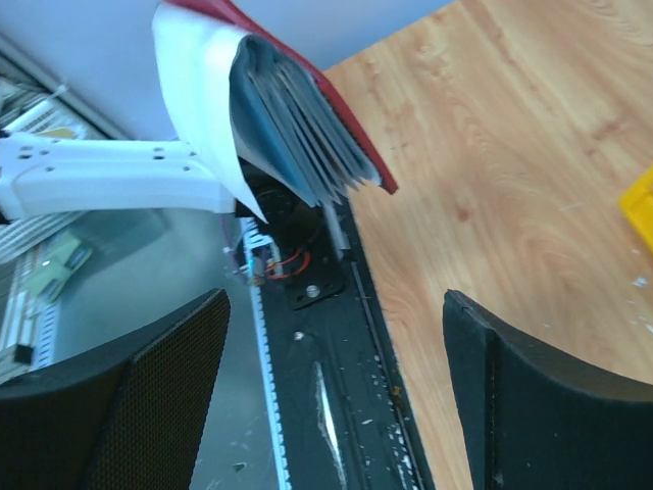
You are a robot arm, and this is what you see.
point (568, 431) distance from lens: 6.1cm.
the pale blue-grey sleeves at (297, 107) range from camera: 14.1cm.
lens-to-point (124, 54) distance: 63.8cm.
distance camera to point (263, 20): 64.0cm.
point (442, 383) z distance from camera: 39.5cm.
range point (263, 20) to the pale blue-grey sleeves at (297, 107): 57.9cm.
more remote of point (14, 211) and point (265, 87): Point (14, 211).
